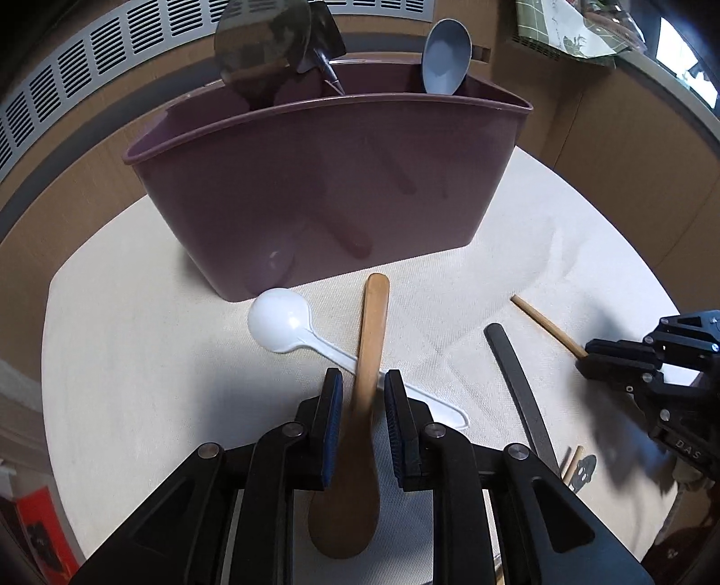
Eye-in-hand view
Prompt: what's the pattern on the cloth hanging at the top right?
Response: It has a green and white checked pattern.

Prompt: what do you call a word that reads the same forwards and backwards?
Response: a palindrome

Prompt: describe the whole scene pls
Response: A pale, cloth-like tabletop holds a maroon bin with a few utensils sticking out of it, and more utensils lie loose in front. Black gripper fingers reach in from the bottom around a wooden utensil, and another black gripper comes in from the right near a thin wooden stick. Behind the table are wood-toned panels and a light grey vent grille.

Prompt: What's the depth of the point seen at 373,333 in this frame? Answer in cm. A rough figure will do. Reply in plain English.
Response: The point seen at 373,333 sits about 14 centimetres away.

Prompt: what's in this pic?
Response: A black robot gripper is over a wooden utensil on a white tabletop, with a white plastic spoon and a maroon bin of utensils nearby.

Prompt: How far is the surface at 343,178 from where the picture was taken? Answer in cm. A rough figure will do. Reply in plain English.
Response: Maybe 11 centimetres.

